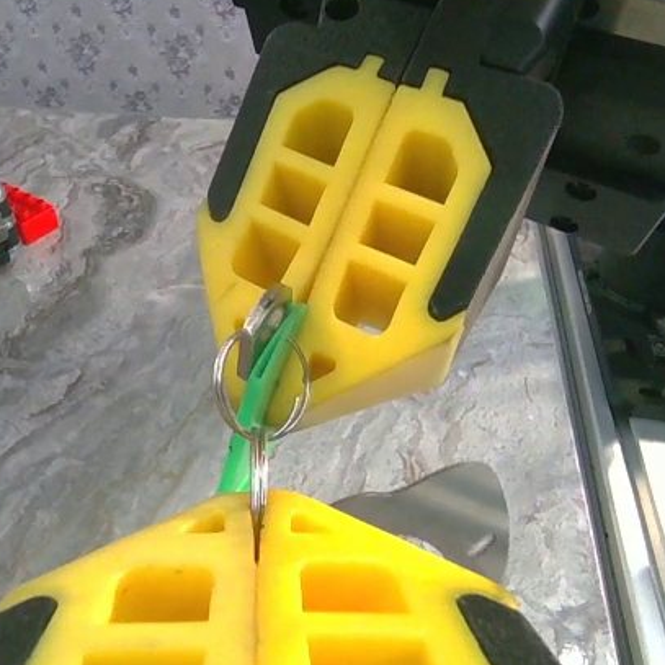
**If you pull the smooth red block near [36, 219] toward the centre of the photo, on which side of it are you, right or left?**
right

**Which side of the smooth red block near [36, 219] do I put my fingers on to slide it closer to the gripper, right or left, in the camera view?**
left

